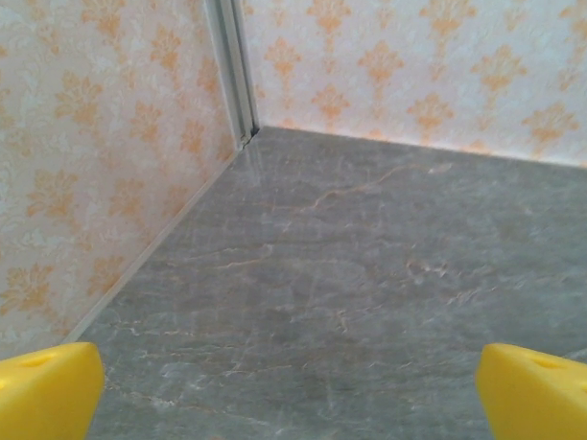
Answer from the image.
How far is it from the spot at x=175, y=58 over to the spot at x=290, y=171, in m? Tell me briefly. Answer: Just about 0.205 meters.
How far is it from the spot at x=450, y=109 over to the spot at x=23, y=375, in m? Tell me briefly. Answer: Just about 0.539 meters.
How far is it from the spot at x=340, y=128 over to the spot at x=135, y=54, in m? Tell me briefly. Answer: Just about 0.307 meters.
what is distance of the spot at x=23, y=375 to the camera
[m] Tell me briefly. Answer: Close to 0.072 meters.
